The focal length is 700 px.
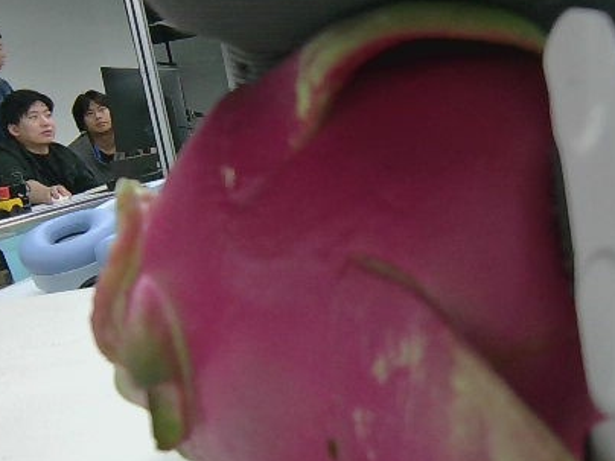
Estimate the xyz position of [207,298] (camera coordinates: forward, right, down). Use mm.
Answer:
(97, -13, 9)

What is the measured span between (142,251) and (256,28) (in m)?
0.036

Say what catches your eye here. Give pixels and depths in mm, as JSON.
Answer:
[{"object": "fruit", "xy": [367, 292], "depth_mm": 86}]

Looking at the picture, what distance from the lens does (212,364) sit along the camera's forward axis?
0.319ft

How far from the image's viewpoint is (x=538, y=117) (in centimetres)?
8.6

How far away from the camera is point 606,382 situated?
0.239ft

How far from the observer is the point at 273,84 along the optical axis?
0.093 m

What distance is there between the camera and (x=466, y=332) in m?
0.083

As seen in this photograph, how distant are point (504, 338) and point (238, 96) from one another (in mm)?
48

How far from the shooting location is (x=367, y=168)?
0.088 m

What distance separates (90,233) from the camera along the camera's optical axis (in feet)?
1.825

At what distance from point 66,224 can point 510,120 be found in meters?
0.585

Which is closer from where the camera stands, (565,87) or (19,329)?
(565,87)

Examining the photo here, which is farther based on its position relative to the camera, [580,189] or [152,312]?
[152,312]

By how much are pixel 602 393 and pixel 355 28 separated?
51 millimetres

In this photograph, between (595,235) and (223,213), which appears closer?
(595,235)

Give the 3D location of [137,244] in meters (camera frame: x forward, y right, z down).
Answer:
(0.106, -0.025, 0.002)

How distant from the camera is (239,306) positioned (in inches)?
3.71
